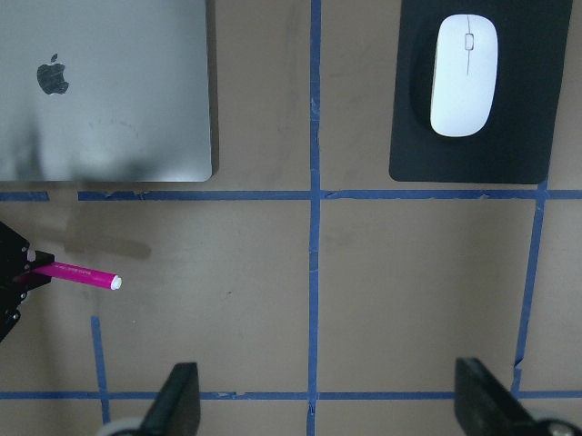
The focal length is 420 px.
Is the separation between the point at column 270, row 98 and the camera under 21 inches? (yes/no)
yes

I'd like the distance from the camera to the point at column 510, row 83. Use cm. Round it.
42

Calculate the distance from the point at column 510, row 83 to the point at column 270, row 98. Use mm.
239

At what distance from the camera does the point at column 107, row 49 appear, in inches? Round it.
16

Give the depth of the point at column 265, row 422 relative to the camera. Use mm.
506

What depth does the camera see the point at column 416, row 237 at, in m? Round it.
0.45

